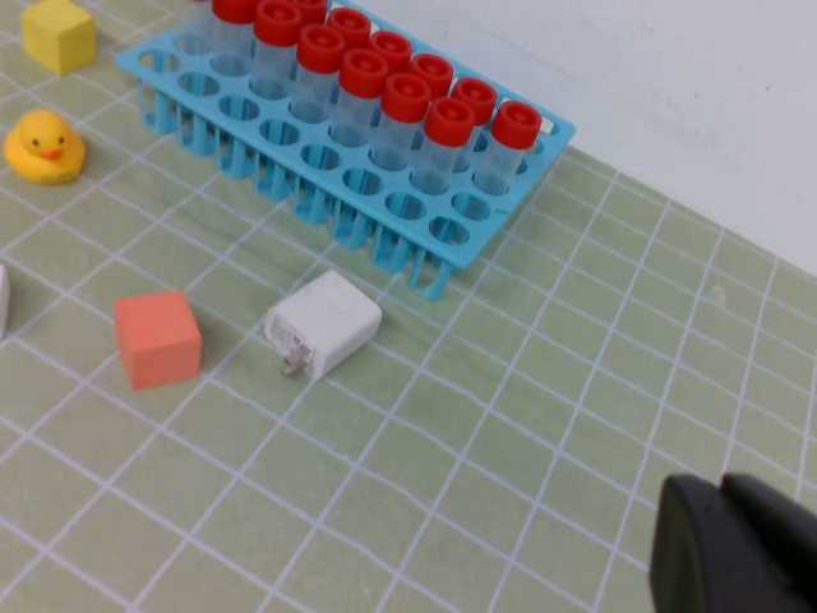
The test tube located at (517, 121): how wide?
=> 23 millimetres
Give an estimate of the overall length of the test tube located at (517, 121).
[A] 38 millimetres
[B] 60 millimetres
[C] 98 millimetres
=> B
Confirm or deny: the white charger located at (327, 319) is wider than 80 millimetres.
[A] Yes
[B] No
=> B
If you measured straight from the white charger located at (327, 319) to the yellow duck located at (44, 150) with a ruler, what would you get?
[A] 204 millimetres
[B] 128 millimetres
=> A
